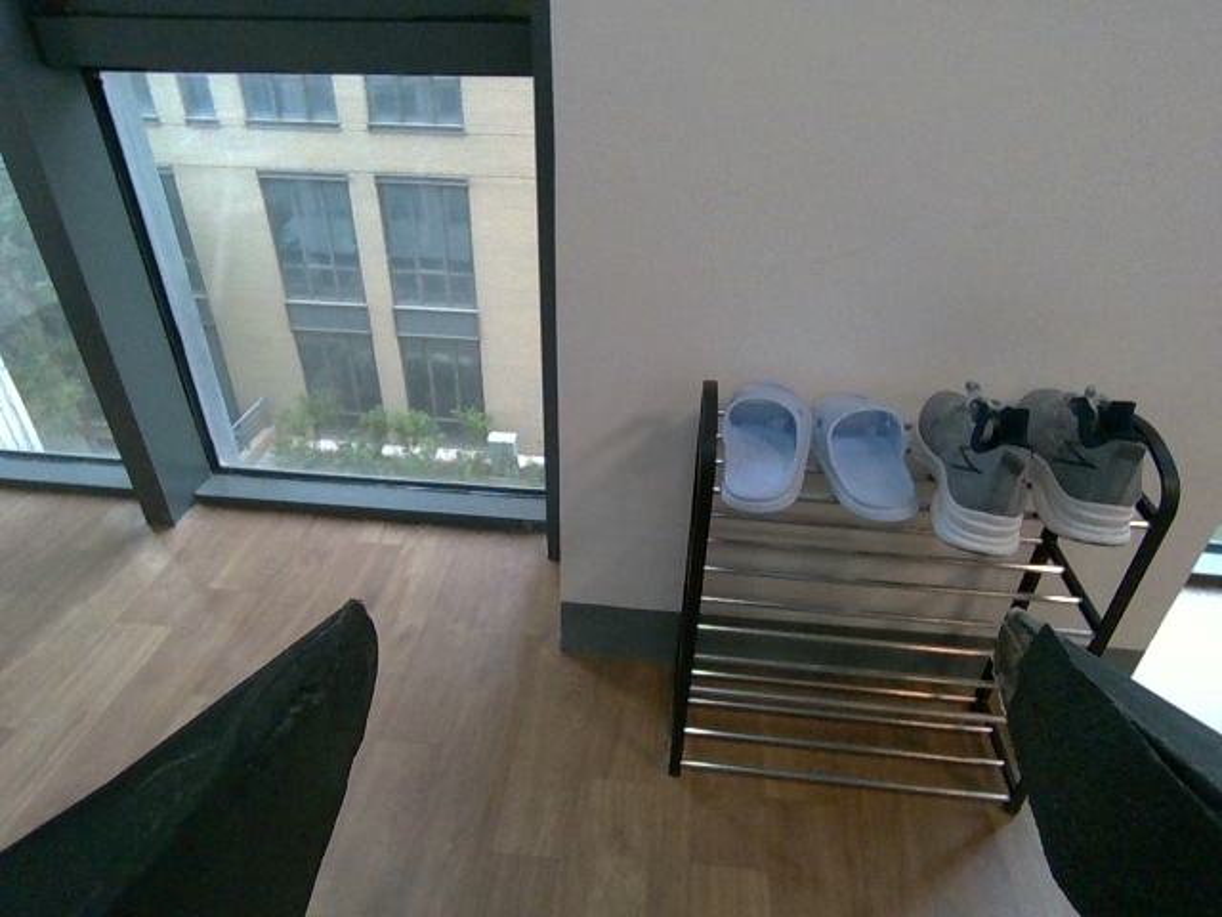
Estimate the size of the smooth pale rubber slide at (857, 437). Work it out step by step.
True span ≈ 14.3 cm
Edges: (850, 393), (872, 517)
Span in the image = √((872 - 850)² + (517 - 393)²) = 126 px
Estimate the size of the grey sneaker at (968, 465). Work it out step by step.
True span ≈ 17.0 cm
Edges: (958, 546), (978, 387)
Span in the image = √((978 - 958)² + (546 - 387)²) = 160 px
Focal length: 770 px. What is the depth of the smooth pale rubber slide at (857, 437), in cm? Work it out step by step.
Depth = focal length × true span / span in the image = 770 × 14.3 / 126 = 87.4 cm
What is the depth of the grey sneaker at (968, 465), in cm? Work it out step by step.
Depth = focal length × true span / span in the image = 770 × 17.0 / 160 = 81.8 cm
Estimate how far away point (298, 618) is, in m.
1.355
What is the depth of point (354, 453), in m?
1.616
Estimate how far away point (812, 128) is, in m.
0.756
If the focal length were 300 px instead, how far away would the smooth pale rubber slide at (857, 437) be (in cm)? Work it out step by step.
Depth = focal length × true span / span in the image = 300 × 14.3 / 126 = 34.0 cm
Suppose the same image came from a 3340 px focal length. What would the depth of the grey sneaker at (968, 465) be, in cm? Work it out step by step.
Depth = focal length × true span / span in the image = 3340 × 17.0 / 160 = 354.9 cm
